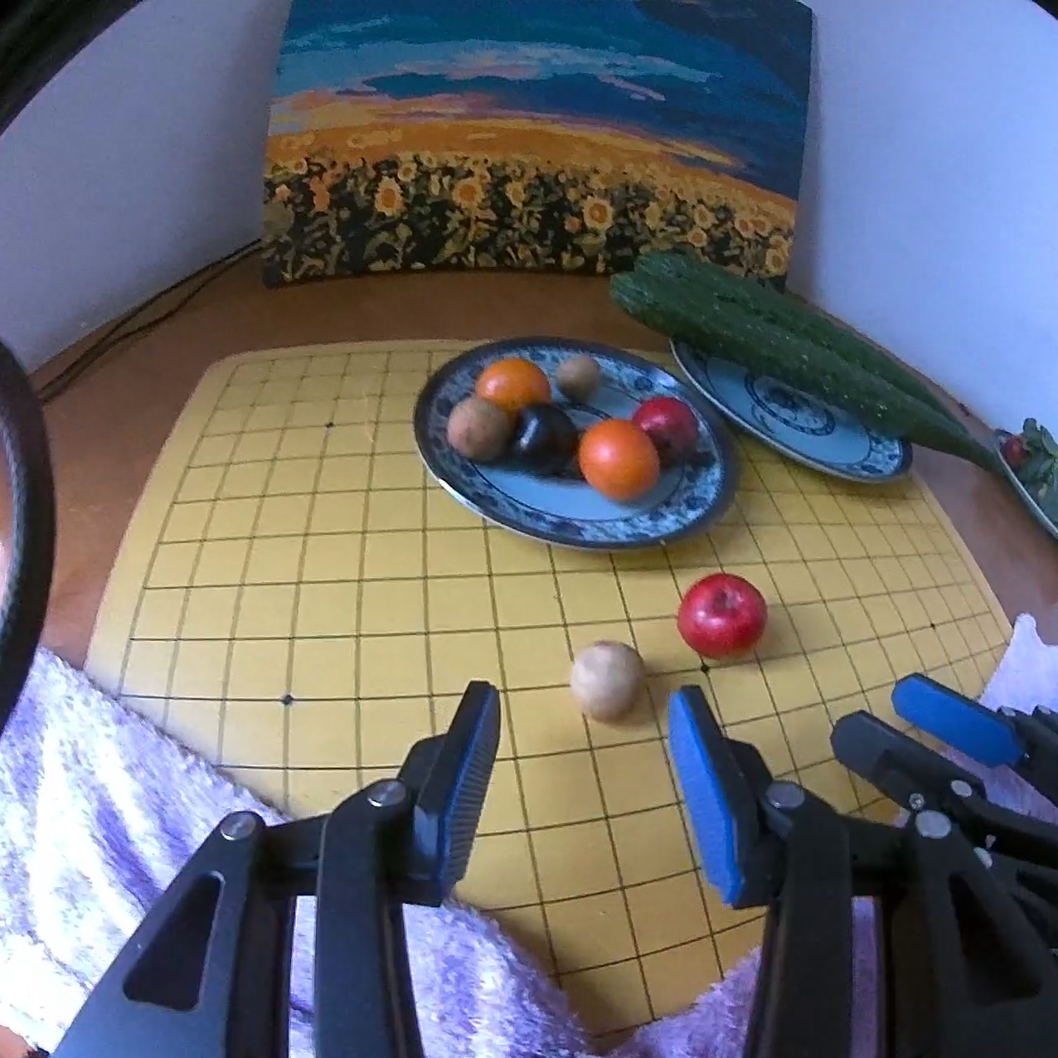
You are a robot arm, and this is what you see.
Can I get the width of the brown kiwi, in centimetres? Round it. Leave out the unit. 2
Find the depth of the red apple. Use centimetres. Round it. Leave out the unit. 16
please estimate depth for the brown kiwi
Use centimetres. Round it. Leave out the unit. 14
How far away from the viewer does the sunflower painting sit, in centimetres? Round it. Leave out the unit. 30
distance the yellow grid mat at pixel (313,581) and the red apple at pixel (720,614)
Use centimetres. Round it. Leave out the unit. 14
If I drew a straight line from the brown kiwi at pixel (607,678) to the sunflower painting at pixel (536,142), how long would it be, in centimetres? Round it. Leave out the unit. 40
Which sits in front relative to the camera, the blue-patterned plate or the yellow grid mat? yellow grid mat
